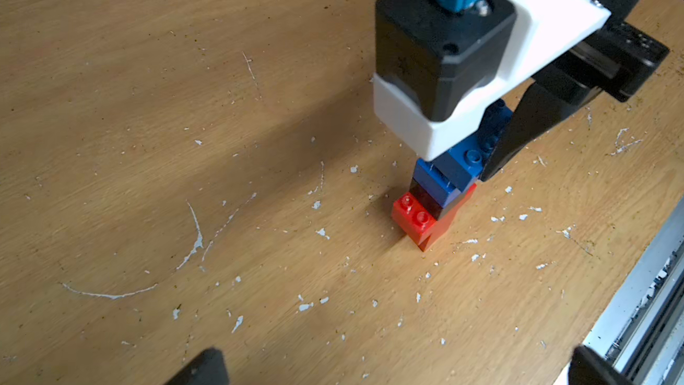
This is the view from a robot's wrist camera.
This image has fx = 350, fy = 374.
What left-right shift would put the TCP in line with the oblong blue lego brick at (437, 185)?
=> right by 34 mm
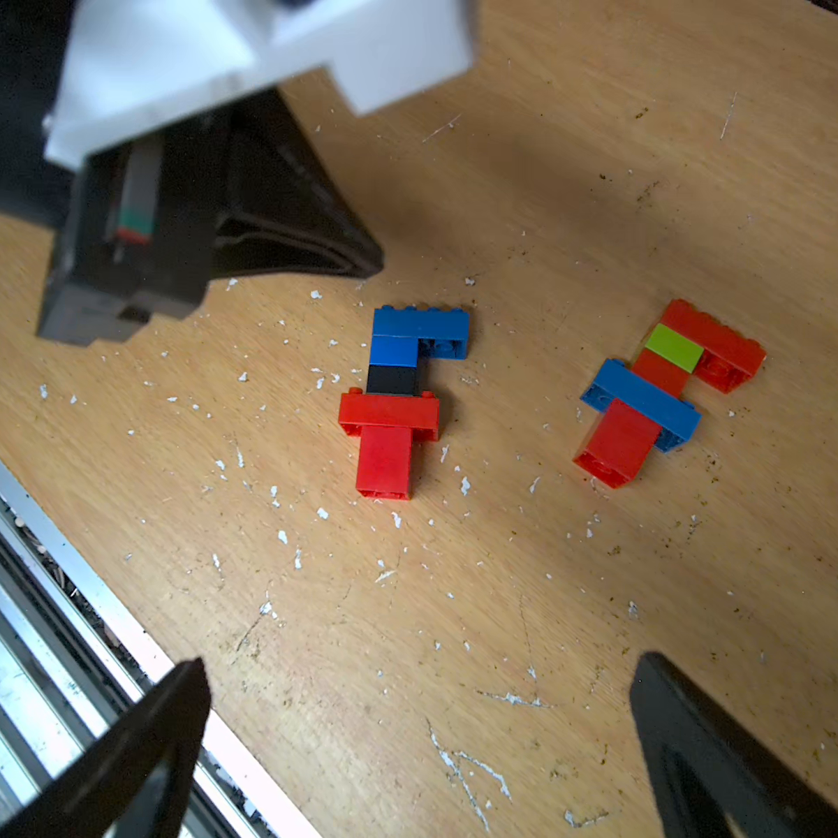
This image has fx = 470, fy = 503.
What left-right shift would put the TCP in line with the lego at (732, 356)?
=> right by 198 mm
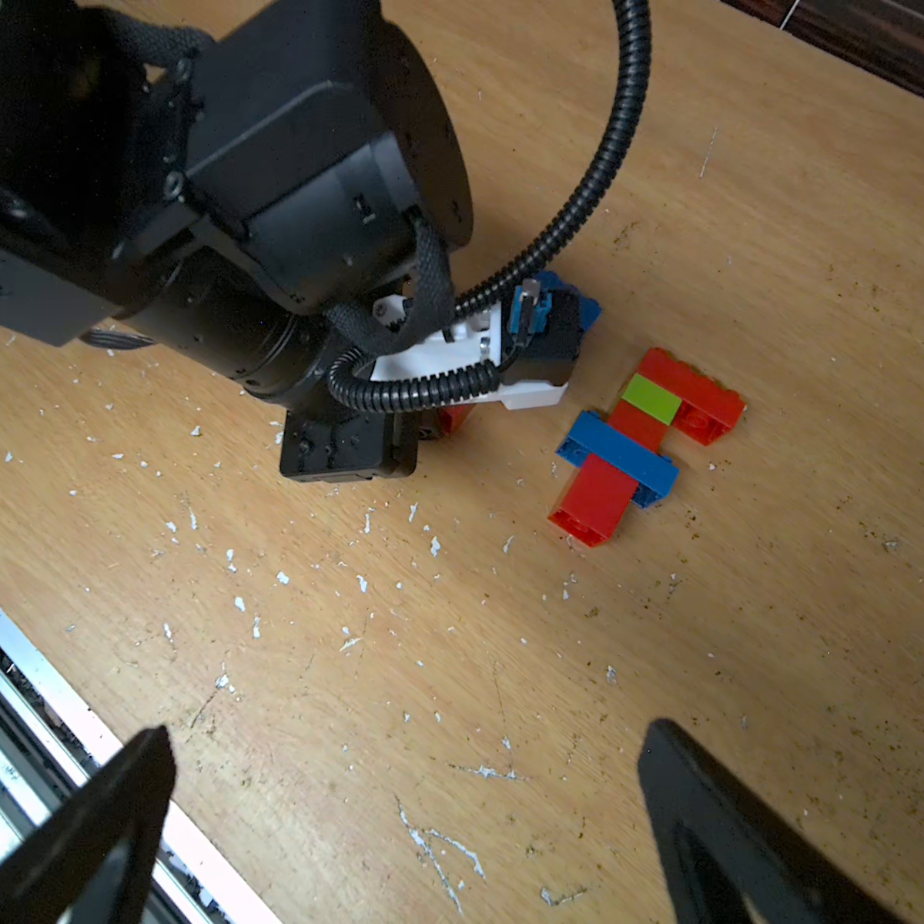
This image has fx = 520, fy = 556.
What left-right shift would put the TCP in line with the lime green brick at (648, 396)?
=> right by 150 mm
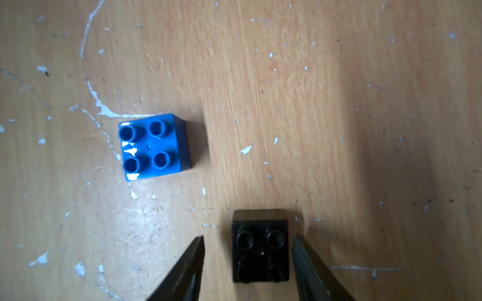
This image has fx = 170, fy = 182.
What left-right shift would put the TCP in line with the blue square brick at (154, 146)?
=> left by 50 mm
